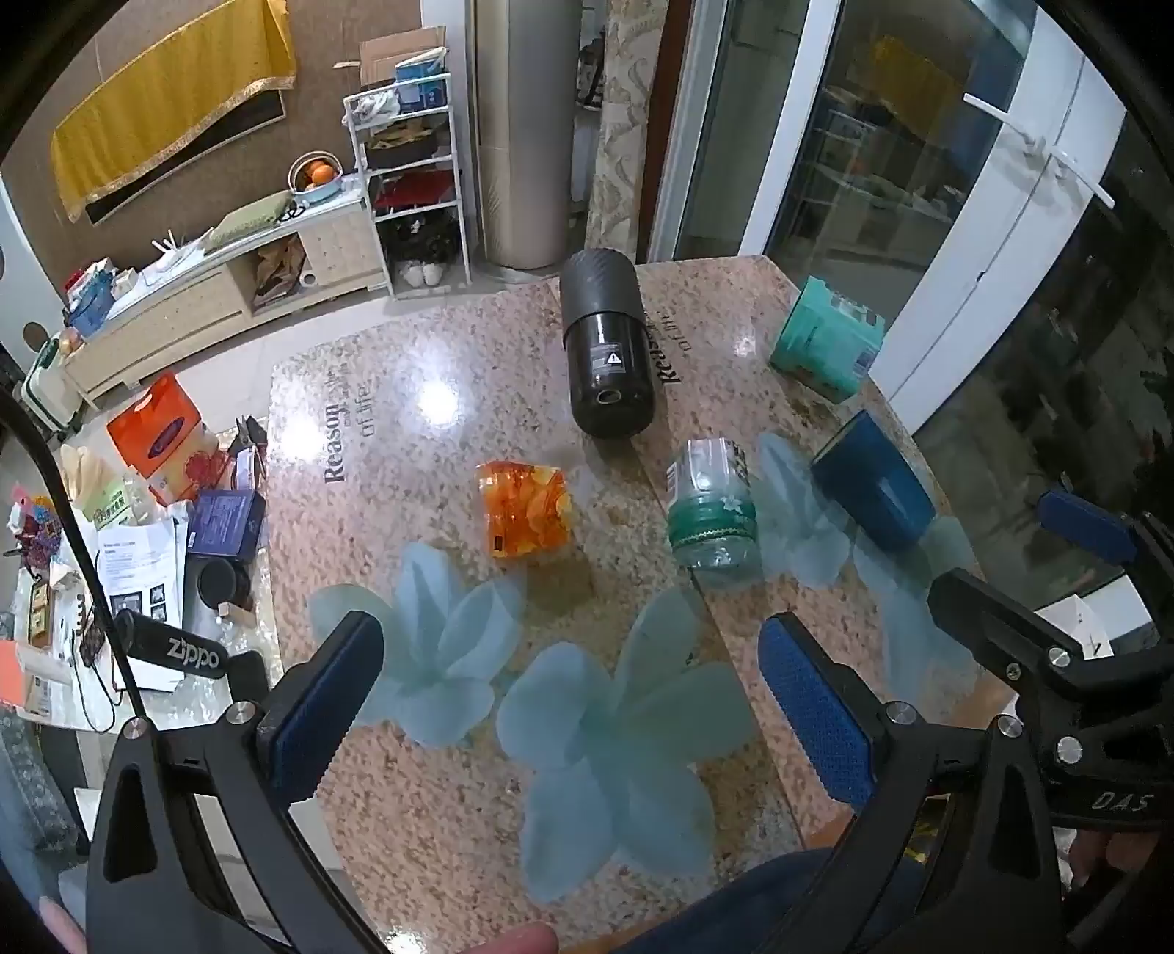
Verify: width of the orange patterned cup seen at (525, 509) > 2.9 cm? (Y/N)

Y

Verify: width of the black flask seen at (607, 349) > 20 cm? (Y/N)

N

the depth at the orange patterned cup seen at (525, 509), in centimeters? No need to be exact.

About 28 cm from the camera.

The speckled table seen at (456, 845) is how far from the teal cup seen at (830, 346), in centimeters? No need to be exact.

My estimate is 50 cm.

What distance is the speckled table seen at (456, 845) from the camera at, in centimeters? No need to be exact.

23 cm, roughly.

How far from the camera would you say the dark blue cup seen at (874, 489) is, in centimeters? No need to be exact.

Maybe 32 cm.

